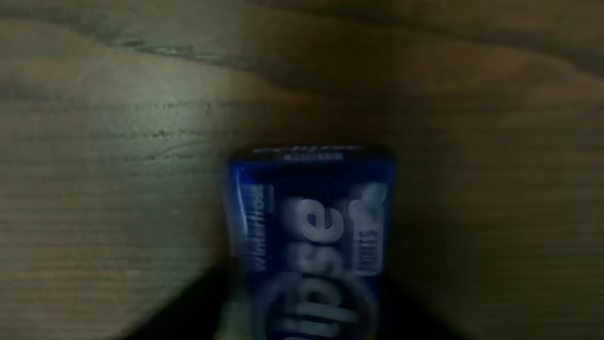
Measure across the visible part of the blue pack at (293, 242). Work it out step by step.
Actual size ≈ 3.5 cm
Edge pixels: (233, 242), (386, 242)
Apparent size = 386 - 233 = 153 px
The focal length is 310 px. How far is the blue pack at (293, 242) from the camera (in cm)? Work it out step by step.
Distance from the camera = focal length × actual size / apparent size = 310 × 3.5 / 153 = 7.1 cm
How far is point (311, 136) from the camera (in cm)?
8.6
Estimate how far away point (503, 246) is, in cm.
9.7
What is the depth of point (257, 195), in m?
0.068
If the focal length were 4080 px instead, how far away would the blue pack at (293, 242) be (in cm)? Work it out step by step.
Distance from the camera = focal length × actual size / apparent size = 4080 × 3.5 / 153 = 93.3 cm
